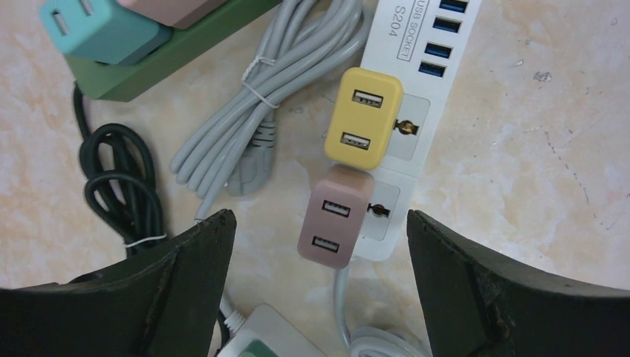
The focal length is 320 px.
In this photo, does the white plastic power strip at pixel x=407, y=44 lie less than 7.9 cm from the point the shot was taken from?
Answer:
no
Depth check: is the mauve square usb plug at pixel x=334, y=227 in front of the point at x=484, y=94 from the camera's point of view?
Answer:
yes
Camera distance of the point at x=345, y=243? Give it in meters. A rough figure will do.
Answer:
0.14 m, roughly.
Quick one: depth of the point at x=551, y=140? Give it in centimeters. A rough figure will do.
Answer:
Its depth is about 18 cm.
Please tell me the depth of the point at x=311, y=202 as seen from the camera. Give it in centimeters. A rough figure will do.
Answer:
Depth: 14 cm.
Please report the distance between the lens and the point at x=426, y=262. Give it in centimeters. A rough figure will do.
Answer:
Roughly 12 cm from the viewpoint.
